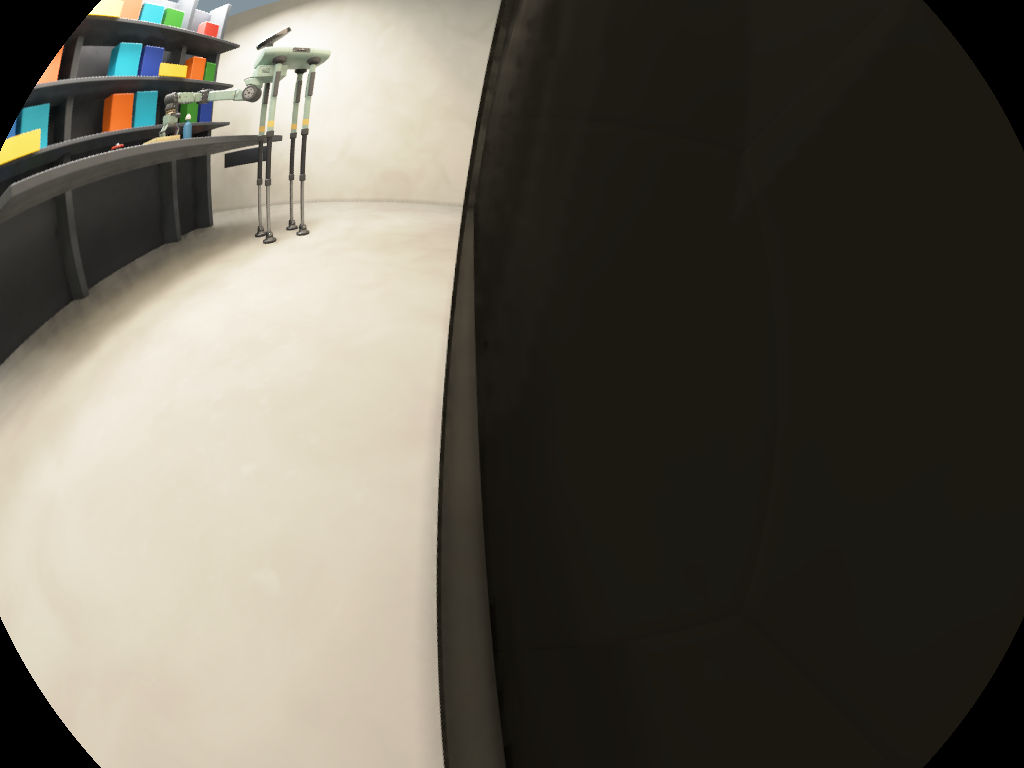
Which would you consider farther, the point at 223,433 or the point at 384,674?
the point at 223,433

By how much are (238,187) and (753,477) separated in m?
4.990

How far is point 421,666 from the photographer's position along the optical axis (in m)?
0.331

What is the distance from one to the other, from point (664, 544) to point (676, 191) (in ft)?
0.395

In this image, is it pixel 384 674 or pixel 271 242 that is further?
pixel 271 242

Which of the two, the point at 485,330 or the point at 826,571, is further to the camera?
the point at 485,330

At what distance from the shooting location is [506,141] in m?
0.688

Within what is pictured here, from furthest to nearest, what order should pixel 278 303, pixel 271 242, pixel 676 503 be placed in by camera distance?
pixel 271 242 → pixel 278 303 → pixel 676 503

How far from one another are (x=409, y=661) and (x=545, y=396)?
40.7cm

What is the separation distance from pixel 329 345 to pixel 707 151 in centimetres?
99.6

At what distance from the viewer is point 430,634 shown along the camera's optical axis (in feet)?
1.222

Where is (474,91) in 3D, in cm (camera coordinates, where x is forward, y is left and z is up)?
(261.9, 39.4, 307.6)

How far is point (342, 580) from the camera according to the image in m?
0.405

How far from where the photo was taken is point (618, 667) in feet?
0.327

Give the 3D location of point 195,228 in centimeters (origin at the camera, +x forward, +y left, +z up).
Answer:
(203.9, 311.7, 153.1)

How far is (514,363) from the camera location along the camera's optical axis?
371mm

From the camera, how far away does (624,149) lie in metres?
0.132

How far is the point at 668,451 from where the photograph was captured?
0.100 meters

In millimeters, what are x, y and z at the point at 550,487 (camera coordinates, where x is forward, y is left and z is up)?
(215, -25, -68)

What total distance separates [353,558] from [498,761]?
0.368m

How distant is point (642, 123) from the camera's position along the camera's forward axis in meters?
0.113

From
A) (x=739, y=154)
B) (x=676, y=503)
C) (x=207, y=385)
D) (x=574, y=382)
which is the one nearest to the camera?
(x=739, y=154)

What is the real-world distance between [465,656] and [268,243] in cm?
234.9
